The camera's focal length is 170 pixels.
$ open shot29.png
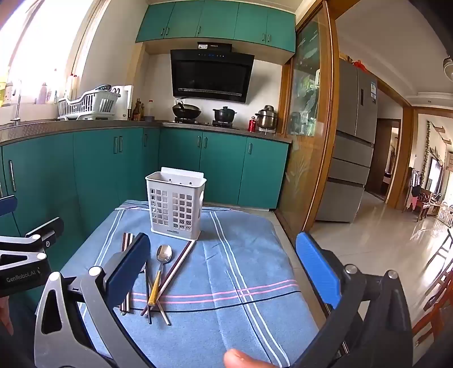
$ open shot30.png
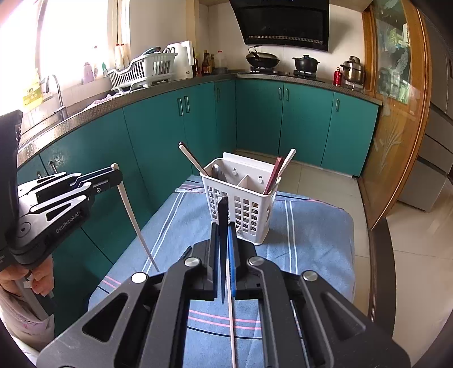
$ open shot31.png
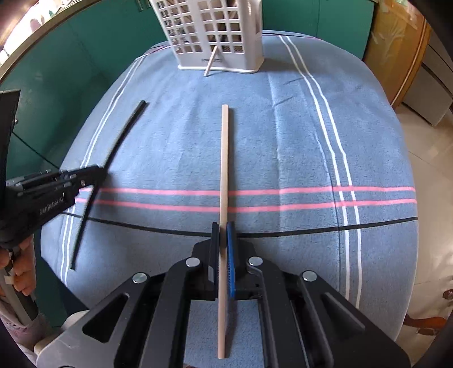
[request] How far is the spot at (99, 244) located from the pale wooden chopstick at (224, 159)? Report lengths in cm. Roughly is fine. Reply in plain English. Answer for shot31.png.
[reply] Straight-line distance, the spot at (99, 244) to the pale wooden chopstick at (224, 159): 16cm.
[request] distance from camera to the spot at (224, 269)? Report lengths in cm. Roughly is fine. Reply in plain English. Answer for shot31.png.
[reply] The estimated depth of the spot at (224, 269) from the camera is 12cm.
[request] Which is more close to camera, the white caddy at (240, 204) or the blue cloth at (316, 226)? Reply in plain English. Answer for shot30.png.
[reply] Of the two, the white caddy at (240, 204) and the blue cloth at (316, 226), the one nearest the camera is the white caddy.
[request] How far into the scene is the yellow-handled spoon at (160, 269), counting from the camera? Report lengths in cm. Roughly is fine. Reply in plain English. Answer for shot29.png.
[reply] Measured from the camera, the yellow-handled spoon at (160, 269) is 32cm away.
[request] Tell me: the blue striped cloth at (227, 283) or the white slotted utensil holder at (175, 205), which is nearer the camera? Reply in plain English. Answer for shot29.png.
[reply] The nearer to the camera, of the blue striped cloth at (227, 283) and the white slotted utensil holder at (175, 205), is the blue striped cloth.
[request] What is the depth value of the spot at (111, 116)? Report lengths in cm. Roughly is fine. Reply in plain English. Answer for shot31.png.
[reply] The z-distance from the camera to the spot at (111, 116) is 22cm.
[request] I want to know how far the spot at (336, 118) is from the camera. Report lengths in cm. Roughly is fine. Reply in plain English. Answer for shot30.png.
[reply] The picture puts the spot at (336, 118) at a depth of 113cm.
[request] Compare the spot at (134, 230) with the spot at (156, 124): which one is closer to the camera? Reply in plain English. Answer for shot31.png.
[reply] Of the spot at (134, 230) and the spot at (156, 124), the camera is closer to the spot at (134, 230).
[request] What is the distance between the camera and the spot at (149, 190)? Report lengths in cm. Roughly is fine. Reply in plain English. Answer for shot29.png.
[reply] The distance from the camera to the spot at (149, 190) is 41cm.
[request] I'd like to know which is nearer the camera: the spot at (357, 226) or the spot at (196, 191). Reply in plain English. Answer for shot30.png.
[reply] Of the spot at (357, 226) and the spot at (196, 191), the shallower in depth is the spot at (196, 191).
